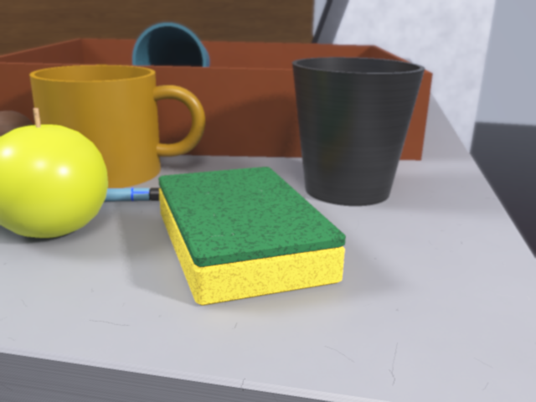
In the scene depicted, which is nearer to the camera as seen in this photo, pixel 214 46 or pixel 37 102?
pixel 37 102

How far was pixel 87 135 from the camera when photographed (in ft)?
1.163

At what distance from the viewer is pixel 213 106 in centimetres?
44.0

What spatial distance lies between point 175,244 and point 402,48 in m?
1.505

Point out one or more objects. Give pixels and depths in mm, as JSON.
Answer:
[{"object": "mug", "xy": [115, 115], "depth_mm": 356}]

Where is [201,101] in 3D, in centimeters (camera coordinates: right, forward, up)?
(-5.6, 43.8, 8.3)

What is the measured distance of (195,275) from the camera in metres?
0.230

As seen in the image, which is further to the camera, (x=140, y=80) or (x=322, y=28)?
(x=322, y=28)

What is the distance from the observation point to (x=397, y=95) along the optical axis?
1.047ft

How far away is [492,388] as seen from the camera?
7.49 inches

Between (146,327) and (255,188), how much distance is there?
0.113 meters

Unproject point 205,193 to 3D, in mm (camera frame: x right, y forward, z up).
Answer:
(-35, 295, 4)

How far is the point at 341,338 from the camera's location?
216mm

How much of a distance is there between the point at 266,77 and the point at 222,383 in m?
0.293

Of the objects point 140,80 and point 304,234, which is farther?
point 140,80

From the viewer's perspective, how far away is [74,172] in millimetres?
274

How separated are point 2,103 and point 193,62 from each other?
0.213 m

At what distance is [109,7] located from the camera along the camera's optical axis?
12.297 ft
